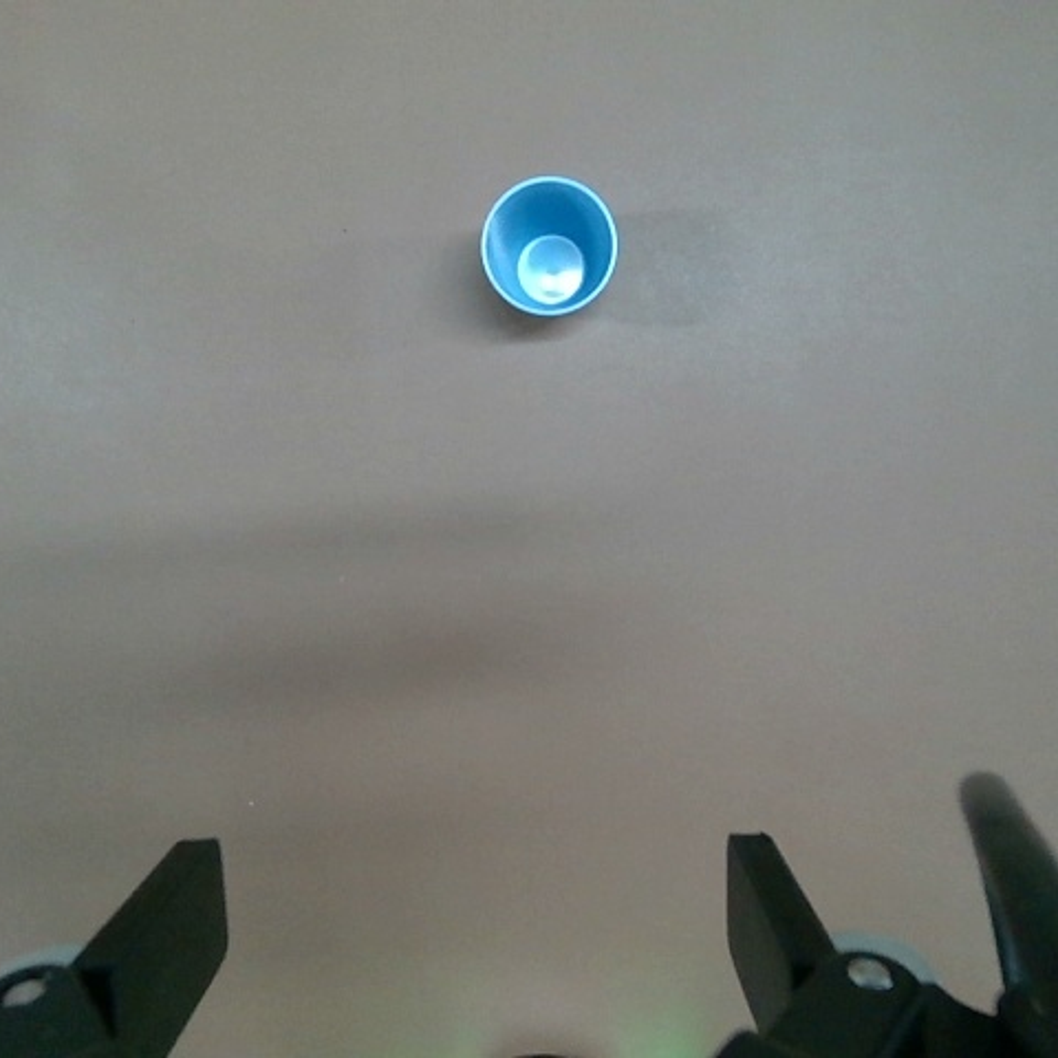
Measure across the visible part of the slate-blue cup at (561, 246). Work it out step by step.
Real size ≈ 8.4 cm
Endpoints: (481, 246), (616, 246)
Size in pixels = 616 − 481 = 135 px
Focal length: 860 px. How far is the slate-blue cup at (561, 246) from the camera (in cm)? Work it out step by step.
Distance from the camera = focal length × real size ÷ size in pixels = 860 × 8.4 ÷ 135 = 53.5 cm
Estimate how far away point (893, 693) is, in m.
0.611
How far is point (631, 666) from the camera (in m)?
0.617
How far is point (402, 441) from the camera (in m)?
0.596
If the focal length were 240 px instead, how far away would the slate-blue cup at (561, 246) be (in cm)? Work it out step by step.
Distance from the camera = focal length × real size ÷ size in pixels = 240 × 8.4 ÷ 135 = 14.9 cm
